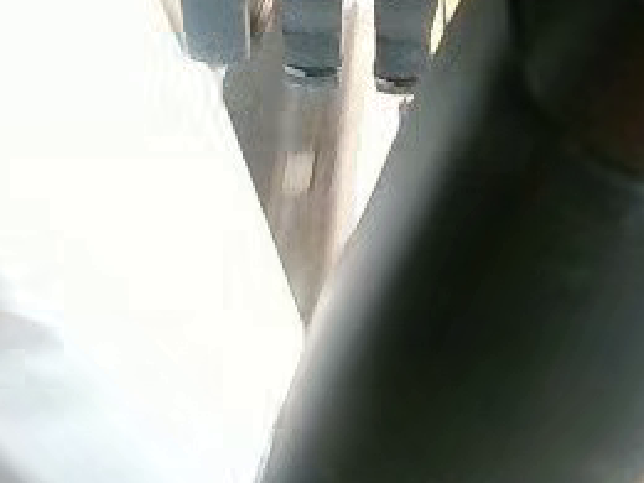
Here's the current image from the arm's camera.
the depth at point (444, 362)?
[A] 63 mm
[B] 114 mm
[C] 207 mm
[D] 378 mm

A

So which is further, point (456, 377) or point (325, 38)?
[A] point (325, 38)
[B] point (456, 377)

A

Looking at this photo, what's the depth of point (402, 481)?
[A] 72 mm
[B] 101 mm

A

Point (444, 362) to point (627, 442), how far? (Unit: mm)

17 mm

